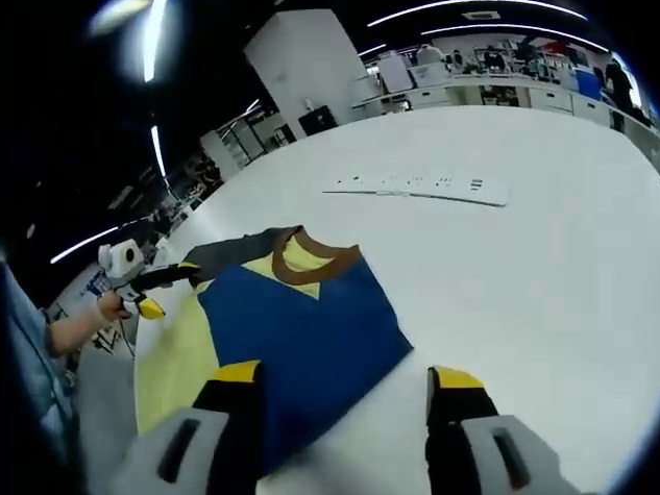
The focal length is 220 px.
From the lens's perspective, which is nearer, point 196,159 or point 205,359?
point 205,359

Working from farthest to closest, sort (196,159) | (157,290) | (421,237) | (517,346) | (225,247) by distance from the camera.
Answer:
(196,159)
(157,290)
(225,247)
(421,237)
(517,346)

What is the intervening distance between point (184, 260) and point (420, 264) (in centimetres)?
64.6

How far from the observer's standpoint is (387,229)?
8.84 inches

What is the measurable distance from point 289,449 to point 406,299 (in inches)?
5.52

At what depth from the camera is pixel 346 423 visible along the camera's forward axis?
103 millimetres

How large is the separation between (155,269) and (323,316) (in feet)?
1.118

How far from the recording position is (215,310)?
25.4 centimetres

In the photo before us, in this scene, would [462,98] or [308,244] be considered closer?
[308,244]

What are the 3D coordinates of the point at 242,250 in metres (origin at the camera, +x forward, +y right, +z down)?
(0.349, -0.147, 0.004)

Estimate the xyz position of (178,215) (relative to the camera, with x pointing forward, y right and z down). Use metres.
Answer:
(3.916, -3.278, -0.759)

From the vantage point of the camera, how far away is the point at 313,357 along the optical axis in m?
0.142

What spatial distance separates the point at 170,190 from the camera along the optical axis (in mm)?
4288

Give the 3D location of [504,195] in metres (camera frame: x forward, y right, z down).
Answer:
(0.174, 0.181, -0.060)

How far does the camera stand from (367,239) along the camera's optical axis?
228 millimetres

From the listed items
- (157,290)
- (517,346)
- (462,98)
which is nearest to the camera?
(517,346)

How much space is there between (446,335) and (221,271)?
32.7 cm

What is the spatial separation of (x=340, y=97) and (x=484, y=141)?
2.568 meters

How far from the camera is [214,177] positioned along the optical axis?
485.1 cm

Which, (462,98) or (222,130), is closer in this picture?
(462,98)

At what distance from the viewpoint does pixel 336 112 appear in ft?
7.627

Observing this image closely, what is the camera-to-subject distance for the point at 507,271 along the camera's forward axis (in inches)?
4.81

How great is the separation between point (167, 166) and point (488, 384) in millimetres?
6182
